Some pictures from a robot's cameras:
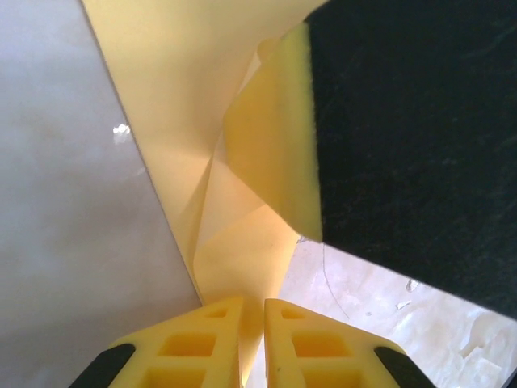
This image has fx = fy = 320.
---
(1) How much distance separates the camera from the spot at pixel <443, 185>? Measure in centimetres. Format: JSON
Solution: {"answer_cm": 3.9}
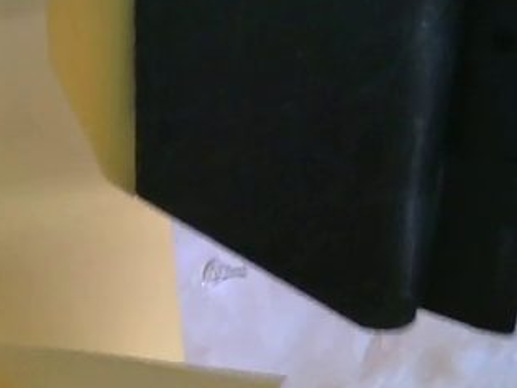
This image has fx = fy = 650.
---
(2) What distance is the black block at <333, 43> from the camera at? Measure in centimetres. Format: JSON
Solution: {"answer_cm": 5.6}
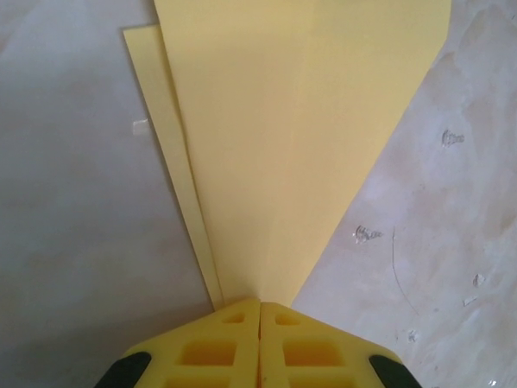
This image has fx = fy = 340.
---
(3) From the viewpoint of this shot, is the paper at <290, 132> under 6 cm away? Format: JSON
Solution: {"answer": false}
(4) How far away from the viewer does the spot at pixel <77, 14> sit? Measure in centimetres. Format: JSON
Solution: {"answer_cm": 6.4}
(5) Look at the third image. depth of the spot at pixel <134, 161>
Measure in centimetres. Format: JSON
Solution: {"answer_cm": 7.4}
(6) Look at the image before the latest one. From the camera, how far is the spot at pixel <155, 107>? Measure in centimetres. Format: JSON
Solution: {"answer_cm": 6.3}
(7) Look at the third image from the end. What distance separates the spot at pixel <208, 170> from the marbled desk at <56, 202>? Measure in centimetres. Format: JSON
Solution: {"answer_cm": 3.6}
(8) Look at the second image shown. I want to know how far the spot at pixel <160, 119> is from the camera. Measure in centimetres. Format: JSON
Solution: {"answer_cm": 6.3}
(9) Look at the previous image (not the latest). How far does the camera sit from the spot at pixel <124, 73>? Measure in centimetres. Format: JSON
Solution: {"answer_cm": 6.4}
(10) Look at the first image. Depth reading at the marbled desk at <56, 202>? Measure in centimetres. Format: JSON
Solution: {"answer_cm": 6.9}
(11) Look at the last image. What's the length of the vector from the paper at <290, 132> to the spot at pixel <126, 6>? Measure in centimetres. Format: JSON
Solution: {"answer_cm": 4.8}
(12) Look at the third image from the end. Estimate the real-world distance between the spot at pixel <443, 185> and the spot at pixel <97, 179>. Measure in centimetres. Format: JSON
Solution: {"answer_cm": 6.8}
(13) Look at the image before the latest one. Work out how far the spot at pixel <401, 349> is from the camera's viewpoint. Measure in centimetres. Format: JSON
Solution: {"answer_cm": 22.0}
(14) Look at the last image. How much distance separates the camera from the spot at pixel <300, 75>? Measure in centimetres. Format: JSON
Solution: {"answer_cm": 9.1}
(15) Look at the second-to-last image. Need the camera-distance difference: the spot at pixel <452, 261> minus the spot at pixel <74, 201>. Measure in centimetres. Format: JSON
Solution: {"answer_cm": -6.1}
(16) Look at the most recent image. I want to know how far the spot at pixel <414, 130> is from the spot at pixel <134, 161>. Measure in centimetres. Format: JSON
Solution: {"answer_cm": 9.4}
